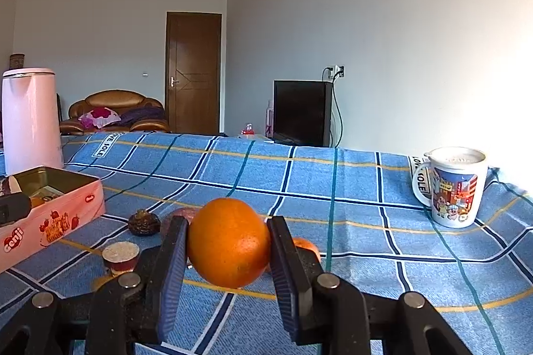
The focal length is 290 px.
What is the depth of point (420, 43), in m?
1.06
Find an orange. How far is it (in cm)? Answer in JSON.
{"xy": [228, 238], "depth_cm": 10.2}
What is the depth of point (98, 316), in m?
0.06
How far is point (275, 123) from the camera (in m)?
2.34
